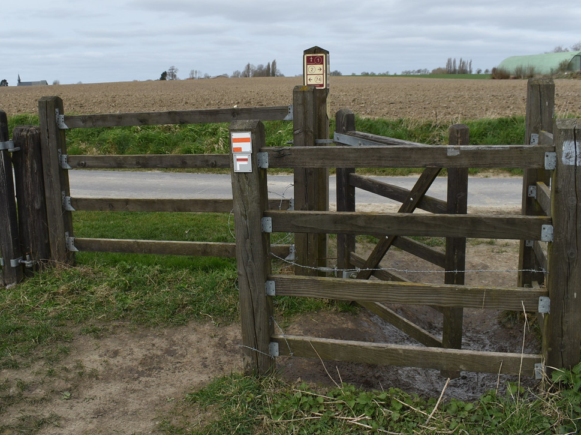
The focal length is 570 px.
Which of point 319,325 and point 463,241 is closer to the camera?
point 463,241

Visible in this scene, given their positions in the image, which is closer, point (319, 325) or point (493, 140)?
point (319, 325)

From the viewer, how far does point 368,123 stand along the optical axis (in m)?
14.6

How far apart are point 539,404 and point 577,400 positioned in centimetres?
19

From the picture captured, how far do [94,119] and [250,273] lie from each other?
10.9 feet

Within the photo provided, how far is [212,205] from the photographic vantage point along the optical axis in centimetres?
579

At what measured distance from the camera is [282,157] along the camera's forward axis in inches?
139

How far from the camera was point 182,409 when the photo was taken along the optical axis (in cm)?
364

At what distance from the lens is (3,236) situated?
19.7 feet

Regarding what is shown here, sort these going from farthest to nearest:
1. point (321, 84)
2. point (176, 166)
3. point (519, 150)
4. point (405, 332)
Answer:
point (321, 84)
point (176, 166)
point (405, 332)
point (519, 150)

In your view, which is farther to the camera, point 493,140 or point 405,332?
point 493,140

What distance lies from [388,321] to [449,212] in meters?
1.34

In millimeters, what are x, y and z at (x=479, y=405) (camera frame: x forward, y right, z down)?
(3313, 1104, 1094)

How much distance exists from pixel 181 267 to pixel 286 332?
1873 millimetres

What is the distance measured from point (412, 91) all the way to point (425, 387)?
1109 inches

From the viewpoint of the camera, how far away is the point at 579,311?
3198 mm

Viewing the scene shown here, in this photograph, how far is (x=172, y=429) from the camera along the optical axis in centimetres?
341

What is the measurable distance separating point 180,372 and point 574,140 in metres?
3.05

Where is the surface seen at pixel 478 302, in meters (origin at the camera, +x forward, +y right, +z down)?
(3.27, 1.09, 0.49)

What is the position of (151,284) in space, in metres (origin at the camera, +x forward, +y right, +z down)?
(5.82, -1.42, 0.68)

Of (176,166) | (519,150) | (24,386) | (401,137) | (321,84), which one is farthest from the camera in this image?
(401,137)

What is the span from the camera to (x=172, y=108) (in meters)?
22.8

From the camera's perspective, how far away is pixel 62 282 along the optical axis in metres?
5.85
